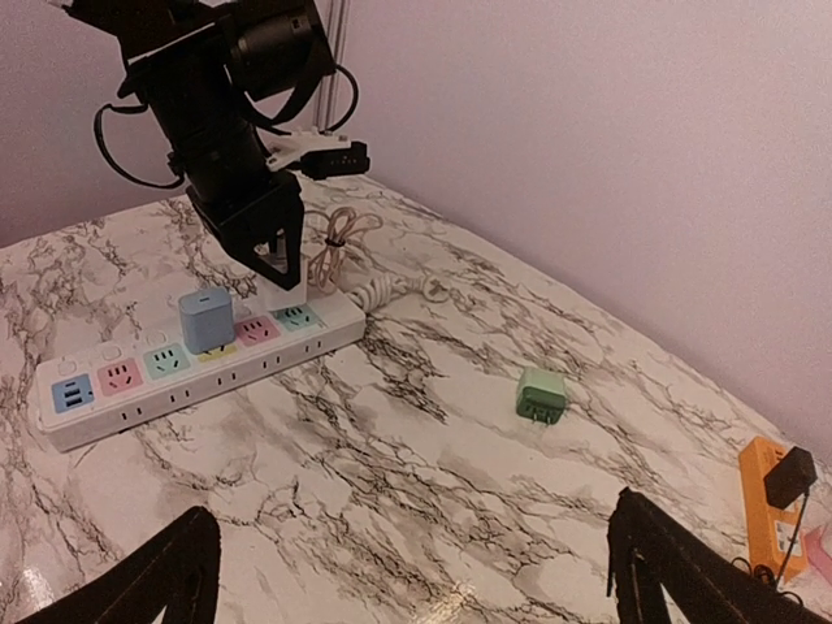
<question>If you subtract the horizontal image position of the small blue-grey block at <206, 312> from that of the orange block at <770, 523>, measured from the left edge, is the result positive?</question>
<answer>yes</answer>
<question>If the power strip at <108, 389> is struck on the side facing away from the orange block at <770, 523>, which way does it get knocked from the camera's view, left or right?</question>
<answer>right</answer>
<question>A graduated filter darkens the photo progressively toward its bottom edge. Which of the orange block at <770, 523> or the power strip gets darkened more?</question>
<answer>the orange block</answer>
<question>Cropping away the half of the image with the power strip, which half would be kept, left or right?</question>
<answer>right</answer>
